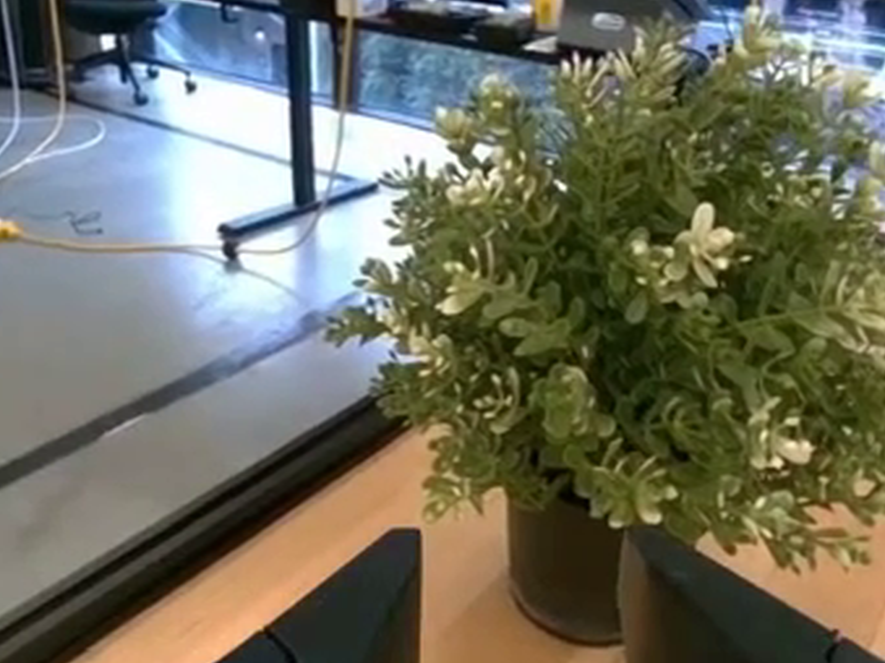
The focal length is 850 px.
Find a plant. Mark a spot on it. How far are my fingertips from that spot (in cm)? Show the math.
Where the fingertips would meet: pixel (527, 565), depth ≈ 11.0 cm
Plant: pixel (646, 309), depth ≈ 22.6 cm
Forward = object depth − fingertip depth = 22.6 − 11.0 = 11.6 cm
Right of the fingertips ≈ 4.3 cm
Down from the fingertips ≈ -4.8 cm
Total distance = √(forward² + right² + down²) = √(11.6² + 4.3² + (-4.8)²) = 13.3 cm
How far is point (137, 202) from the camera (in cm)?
296.4
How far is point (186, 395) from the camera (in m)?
1.986
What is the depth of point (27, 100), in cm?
386.9
